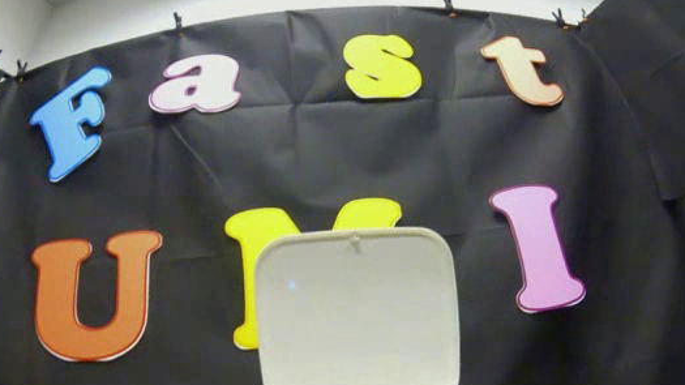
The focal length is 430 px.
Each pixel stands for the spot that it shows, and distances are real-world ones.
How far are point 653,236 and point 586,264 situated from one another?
0.196 metres

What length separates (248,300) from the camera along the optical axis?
27.31 inches

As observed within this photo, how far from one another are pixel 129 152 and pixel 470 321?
80.1 centimetres

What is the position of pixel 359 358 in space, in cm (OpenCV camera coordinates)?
(1.6, 15.8, 32.7)

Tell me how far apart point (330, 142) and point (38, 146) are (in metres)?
0.686

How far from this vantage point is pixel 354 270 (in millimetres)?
349

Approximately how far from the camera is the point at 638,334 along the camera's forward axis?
659mm

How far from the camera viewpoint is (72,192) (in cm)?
76.3

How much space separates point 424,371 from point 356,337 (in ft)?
0.238

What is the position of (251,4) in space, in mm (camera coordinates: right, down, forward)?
(-246, -656, 1110)

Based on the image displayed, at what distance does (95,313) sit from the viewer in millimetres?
643

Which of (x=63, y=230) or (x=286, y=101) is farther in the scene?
(x=286, y=101)

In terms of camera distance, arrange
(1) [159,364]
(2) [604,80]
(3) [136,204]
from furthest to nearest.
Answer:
1. (2) [604,80]
2. (3) [136,204]
3. (1) [159,364]

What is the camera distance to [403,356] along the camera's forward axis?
332 millimetres

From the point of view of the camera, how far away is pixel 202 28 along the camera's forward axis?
1005mm

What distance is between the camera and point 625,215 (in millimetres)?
781

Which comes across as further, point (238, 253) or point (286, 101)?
point (286, 101)

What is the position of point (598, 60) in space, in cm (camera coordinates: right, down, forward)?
(71.5, -48.4, 97.9)

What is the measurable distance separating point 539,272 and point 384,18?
0.816 m

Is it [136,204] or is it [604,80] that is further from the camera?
[604,80]

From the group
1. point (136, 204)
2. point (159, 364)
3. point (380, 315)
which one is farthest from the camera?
point (136, 204)

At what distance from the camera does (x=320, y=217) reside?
0.785 m

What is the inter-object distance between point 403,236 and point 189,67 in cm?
81.8
